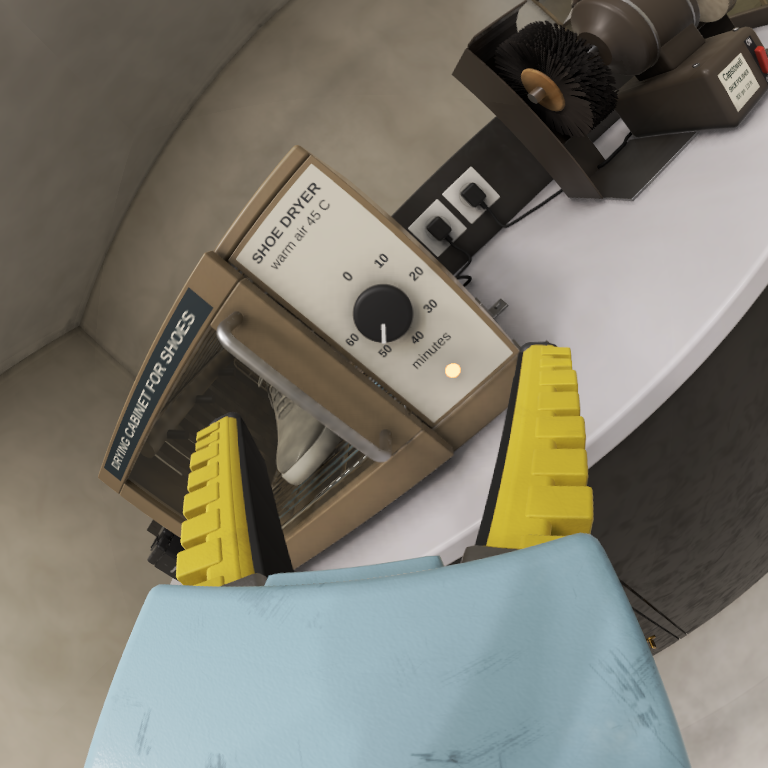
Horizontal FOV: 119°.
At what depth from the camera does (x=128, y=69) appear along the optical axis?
1125 millimetres

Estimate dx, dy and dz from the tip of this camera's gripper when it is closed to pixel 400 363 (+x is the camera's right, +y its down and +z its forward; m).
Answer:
(0.014, -0.026, 0.149)

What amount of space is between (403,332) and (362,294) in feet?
0.128

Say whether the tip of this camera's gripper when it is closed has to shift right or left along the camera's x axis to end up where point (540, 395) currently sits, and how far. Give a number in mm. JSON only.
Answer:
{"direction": "right", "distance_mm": 44}

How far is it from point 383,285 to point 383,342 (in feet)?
0.132

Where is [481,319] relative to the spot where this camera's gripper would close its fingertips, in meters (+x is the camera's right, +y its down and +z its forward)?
(0.076, -0.060, 0.132)

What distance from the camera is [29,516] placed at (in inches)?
57.71

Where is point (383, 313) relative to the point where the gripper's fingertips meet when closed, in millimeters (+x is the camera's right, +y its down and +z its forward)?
(1, -58, 108)

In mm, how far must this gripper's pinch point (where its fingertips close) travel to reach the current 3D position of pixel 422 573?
94

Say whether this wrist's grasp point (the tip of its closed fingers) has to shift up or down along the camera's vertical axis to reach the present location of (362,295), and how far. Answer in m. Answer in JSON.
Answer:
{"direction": "up", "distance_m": 0.070}

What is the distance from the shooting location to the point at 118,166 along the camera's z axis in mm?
1764

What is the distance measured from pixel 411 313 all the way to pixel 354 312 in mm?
39

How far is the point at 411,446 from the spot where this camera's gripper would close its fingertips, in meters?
0.174

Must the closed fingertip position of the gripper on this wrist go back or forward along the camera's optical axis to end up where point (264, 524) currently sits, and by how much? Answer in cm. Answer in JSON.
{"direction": "back", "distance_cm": 4.9}

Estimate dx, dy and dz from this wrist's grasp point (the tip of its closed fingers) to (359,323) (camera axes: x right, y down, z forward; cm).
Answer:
(-1.6, -5.2, 11.1)

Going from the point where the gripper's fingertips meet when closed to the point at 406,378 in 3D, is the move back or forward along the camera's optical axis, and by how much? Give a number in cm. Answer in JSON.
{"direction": "forward", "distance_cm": 15.5}

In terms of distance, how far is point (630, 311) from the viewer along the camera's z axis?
0.821 ft

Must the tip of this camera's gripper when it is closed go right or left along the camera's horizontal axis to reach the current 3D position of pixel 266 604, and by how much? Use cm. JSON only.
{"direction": "left", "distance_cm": 1.7}

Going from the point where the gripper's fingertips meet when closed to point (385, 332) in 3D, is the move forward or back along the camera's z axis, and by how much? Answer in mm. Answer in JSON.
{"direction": "forward", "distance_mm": 114}

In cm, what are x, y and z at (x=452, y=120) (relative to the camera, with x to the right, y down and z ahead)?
(47.4, -182.2, 206.7)
